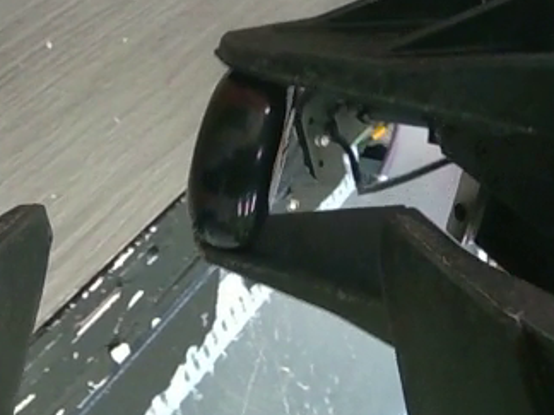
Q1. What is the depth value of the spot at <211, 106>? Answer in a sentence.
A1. From the lens, the spot at <211, 106> is about 16 cm away.

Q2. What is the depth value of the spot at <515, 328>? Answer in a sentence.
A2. From the lens, the spot at <515, 328> is about 9 cm away.

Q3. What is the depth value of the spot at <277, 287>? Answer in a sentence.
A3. From the lens, the spot at <277, 287> is about 18 cm away.

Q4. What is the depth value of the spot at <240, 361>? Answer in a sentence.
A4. From the lens, the spot at <240, 361> is about 51 cm away.

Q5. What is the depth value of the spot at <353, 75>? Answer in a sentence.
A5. From the lens, the spot at <353, 75> is about 15 cm away.

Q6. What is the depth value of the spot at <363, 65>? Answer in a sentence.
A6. From the lens, the spot at <363, 65> is about 15 cm away.

